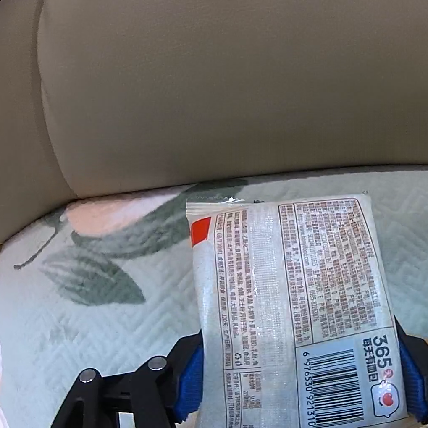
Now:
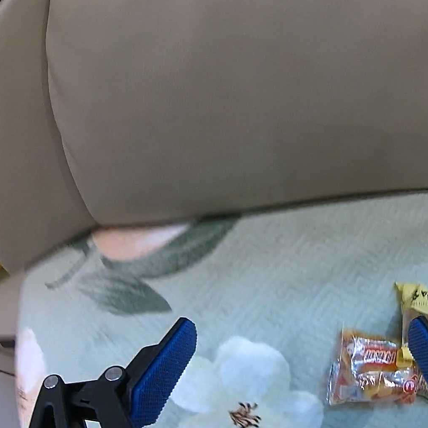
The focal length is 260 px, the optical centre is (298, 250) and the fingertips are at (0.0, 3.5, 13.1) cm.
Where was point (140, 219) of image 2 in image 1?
[123, 188]
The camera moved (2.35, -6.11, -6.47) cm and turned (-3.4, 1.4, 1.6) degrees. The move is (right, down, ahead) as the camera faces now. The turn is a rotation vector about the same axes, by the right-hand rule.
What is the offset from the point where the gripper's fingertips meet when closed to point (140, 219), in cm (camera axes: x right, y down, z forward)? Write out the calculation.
Match in image 1: (123, 188)
Lens distortion: too large to triangulate
Estimated depth: about 23.1 cm
Right of the camera: about -16.3 cm
Down from the camera: about -3.2 cm
Offset = (right, down, depth) - fingertips = (-16.3, -3.2, 23.1) - (0.0, 3.5, 13.1) = (-16.3, -6.7, 10.0) cm
Between the fingers? no
